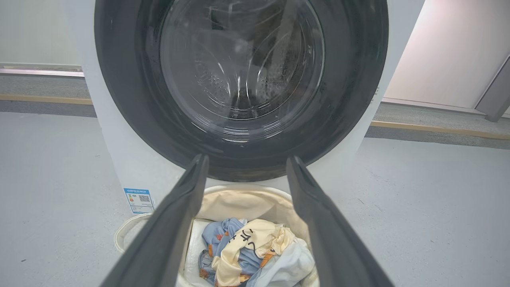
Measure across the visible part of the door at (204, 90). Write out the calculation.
Real size ~ 47.2 cm
Edge pixels: (109, 90), (374, 90)
Apparent size = 374 - 109 = 265 px
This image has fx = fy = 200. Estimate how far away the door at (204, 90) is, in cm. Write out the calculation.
Depth = focal length * real size / apparent size = 200 * 47.2 / 265 = 35.6 cm
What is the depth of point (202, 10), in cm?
32.8
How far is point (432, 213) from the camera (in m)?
0.73
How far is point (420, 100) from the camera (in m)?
1.36
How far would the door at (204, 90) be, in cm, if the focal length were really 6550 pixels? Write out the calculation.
Depth = focal length * real size / apparent size = 6550 * 47.2 / 265 = 1166.6 cm
